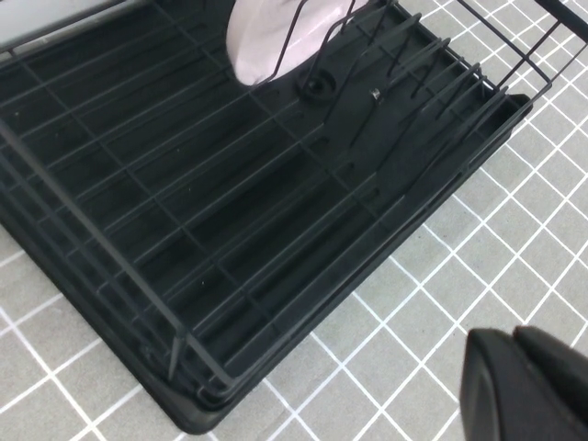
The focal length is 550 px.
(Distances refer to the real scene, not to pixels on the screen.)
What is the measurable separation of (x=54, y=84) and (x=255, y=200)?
177 mm

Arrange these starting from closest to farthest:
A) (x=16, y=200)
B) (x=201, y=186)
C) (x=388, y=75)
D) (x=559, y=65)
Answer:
(x=16, y=200) < (x=201, y=186) < (x=388, y=75) < (x=559, y=65)

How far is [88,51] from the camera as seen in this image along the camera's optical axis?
45.1 cm

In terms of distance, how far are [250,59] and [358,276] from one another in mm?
181

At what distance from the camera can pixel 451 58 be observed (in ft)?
1.843

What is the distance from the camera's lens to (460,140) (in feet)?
1.650

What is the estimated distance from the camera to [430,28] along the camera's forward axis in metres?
0.589

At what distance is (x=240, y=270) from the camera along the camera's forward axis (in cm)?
38.8

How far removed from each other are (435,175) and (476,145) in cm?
5.9

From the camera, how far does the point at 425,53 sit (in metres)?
0.546

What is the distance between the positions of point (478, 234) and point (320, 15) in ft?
0.740

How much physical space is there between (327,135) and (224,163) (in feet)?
0.317

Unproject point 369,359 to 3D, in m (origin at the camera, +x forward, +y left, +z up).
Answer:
(0.389, -0.055, -0.092)

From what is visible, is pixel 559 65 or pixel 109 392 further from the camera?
pixel 559 65

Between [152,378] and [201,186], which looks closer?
[152,378]

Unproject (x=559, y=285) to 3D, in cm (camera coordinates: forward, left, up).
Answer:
(46.4, -22.3, -4.8)

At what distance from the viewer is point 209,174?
16.65 inches

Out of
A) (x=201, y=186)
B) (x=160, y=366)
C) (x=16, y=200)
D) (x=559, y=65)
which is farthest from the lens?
(x=559, y=65)

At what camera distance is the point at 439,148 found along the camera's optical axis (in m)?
0.497

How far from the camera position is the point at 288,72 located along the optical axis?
497 millimetres

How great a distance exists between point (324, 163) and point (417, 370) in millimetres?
176

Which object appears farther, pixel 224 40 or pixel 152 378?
pixel 224 40

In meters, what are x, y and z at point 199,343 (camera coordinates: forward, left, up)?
(0.235, 0.038, -0.049)
